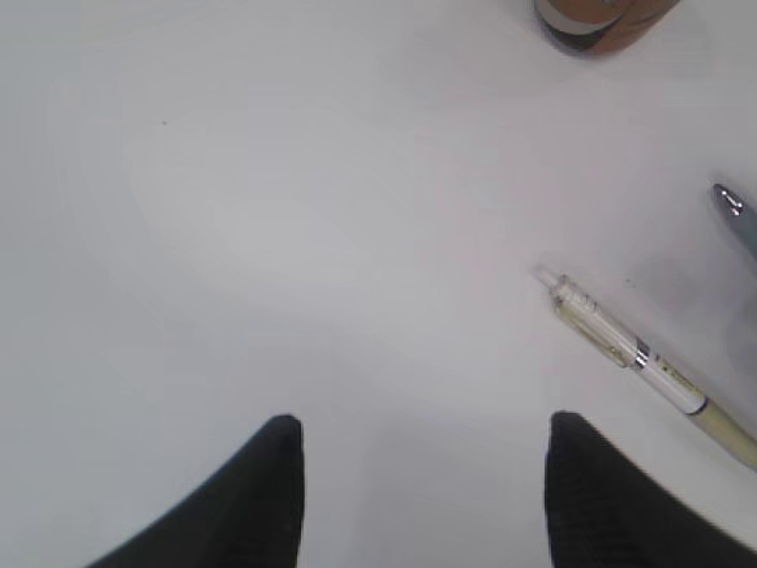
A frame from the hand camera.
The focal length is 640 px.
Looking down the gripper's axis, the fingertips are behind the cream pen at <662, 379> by 5.9 in.
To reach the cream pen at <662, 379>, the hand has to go right.
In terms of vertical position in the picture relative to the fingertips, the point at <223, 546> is further down.
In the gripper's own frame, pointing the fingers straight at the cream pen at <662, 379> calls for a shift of 4.2 in right and 2.6 in down.
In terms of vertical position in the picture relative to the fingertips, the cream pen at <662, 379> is further up.
